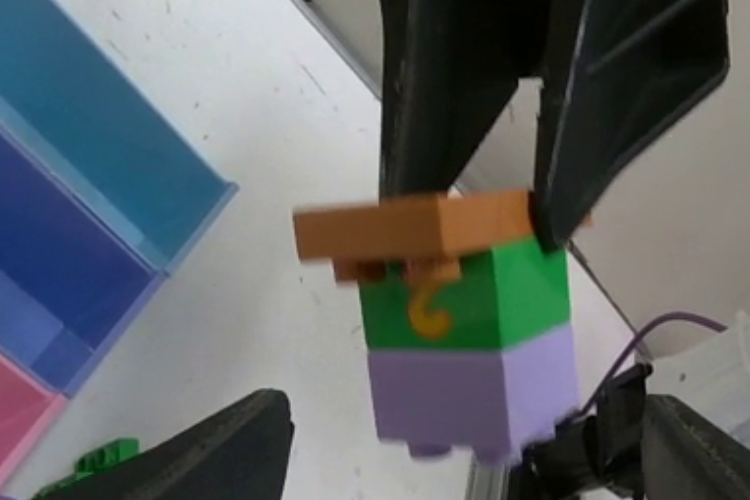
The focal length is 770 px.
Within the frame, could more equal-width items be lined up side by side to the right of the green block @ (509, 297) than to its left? no
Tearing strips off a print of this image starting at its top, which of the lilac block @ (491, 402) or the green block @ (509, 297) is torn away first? the green block
